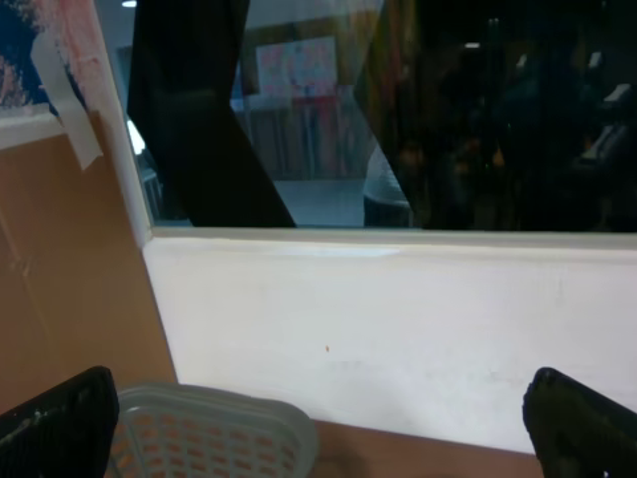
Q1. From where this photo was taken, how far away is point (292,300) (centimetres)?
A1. Its depth is about 74.0 cm.

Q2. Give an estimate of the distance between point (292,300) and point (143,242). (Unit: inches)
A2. Best guess: 11.9 in.

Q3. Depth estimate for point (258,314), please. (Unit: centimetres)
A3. It's roughly 77.7 cm from the lens.

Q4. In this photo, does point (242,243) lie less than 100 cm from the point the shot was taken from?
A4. Yes.

